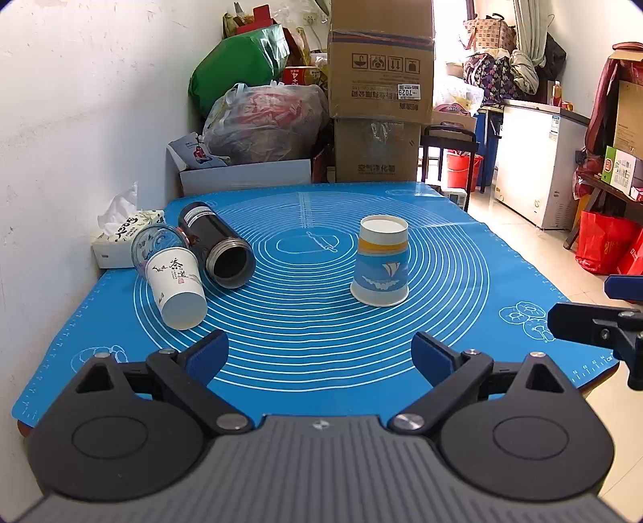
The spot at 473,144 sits 79.1 cm from the camera.
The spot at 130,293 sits 35.1 cm from the camera.
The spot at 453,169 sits 215.9 cm from the camera.
